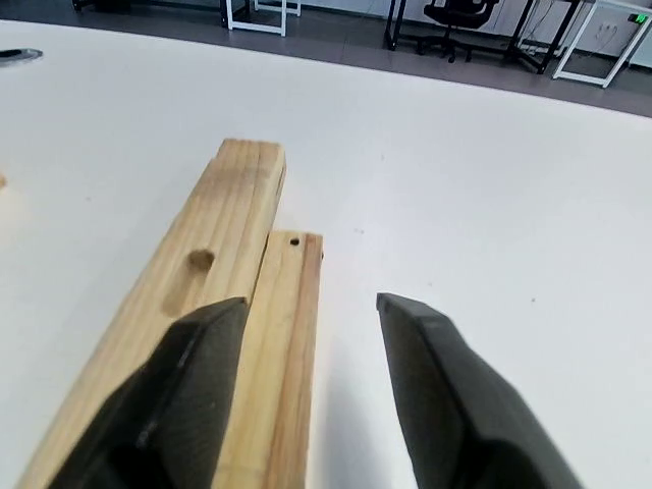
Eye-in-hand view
I'd like the distance from the camera to the thinner bar at <288, 275>. Round it.
Roughly 13 cm

I'd like the distance from the camera to pixel <273, 167>. Round it.
Roughly 16 cm

I'd like the distance from the camera to pixel <276, 365>. Round it.
Roughly 10 cm

